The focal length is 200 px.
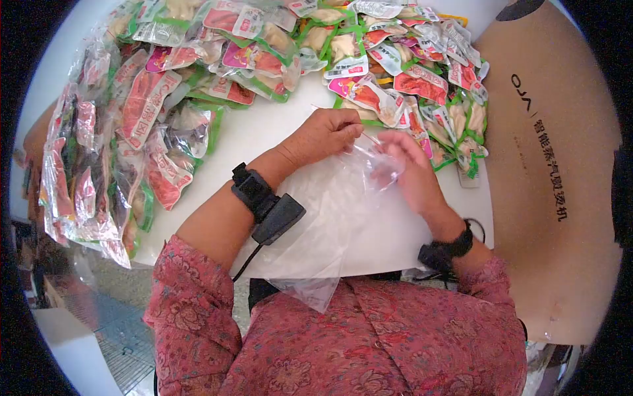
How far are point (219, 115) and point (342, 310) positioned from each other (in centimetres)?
34.8

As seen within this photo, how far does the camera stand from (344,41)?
0.994 feet

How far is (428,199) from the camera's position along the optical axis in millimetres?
255

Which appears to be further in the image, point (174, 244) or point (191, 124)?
point (191, 124)

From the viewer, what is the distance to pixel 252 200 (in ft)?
0.76

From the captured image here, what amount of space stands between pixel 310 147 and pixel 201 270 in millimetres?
194

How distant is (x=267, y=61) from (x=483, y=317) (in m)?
0.49

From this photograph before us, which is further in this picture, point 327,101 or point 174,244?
point 327,101

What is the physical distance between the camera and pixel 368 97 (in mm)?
313

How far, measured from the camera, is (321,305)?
22.4 cm

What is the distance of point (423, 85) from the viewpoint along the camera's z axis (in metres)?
0.32

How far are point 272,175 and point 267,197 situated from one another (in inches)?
1.04

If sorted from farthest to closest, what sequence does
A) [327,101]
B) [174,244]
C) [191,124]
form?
1. [327,101]
2. [191,124]
3. [174,244]

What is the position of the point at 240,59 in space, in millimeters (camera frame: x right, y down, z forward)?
(-117, -205, 232)

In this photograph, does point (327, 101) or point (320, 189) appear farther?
point (327, 101)

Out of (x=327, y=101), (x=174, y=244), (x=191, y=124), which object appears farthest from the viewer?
(x=327, y=101)

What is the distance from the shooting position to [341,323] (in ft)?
0.80

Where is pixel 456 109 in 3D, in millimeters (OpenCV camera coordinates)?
(282, -182, 319)

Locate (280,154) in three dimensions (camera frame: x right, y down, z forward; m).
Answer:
(-0.049, -0.054, 0.243)

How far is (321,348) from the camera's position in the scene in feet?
0.65

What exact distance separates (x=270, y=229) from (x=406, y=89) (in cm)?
34.4

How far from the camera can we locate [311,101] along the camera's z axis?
1.067 feet

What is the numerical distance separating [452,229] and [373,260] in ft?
0.43
